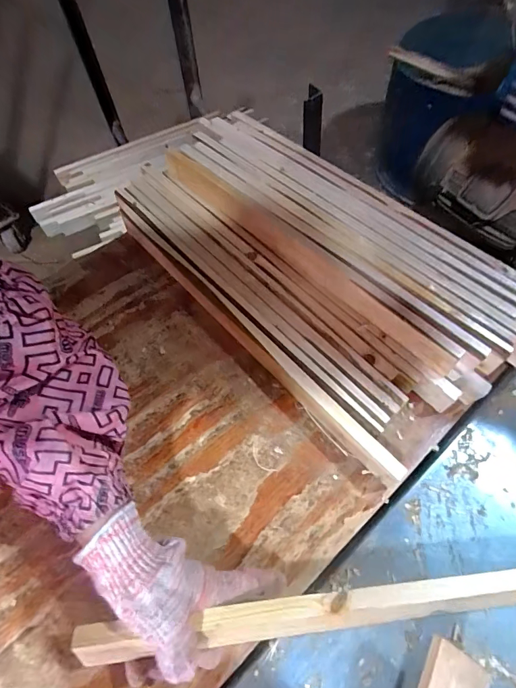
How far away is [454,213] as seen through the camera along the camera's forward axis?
33.85 inches

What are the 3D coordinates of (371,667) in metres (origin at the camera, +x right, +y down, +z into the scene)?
(0.100, 0.287, 0.341)

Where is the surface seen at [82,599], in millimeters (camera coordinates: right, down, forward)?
(-163, 237, 357)

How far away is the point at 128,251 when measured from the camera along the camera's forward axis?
56.2 cm

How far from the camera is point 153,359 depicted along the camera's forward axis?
0.48 m

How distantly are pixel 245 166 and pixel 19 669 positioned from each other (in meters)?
0.60

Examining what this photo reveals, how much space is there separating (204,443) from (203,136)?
448 millimetres

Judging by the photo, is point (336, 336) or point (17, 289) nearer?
point (17, 289)

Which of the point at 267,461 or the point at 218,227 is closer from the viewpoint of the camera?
the point at 267,461

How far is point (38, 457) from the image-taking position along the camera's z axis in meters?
0.28

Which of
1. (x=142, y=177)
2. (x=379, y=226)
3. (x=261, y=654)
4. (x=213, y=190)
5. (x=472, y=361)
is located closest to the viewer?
(x=261, y=654)

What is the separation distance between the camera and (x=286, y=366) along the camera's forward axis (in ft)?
1.42

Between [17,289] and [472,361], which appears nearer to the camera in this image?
[17,289]

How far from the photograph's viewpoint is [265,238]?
0.51 metres

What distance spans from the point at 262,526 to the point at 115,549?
14.9cm

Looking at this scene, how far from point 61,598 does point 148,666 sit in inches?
4.34

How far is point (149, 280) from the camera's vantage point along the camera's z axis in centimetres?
54.2

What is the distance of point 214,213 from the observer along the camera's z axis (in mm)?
538

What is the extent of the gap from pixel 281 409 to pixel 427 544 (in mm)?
200

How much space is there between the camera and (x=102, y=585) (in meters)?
0.29

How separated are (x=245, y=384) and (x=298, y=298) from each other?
125mm

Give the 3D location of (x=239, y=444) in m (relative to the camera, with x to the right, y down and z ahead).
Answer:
(-0.021, 0.111, 0.425)

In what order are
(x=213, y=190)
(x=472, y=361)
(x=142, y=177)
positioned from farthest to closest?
1. (x=142, y=177)
2. (x=213, y=190)
3. (x=472, y=361)
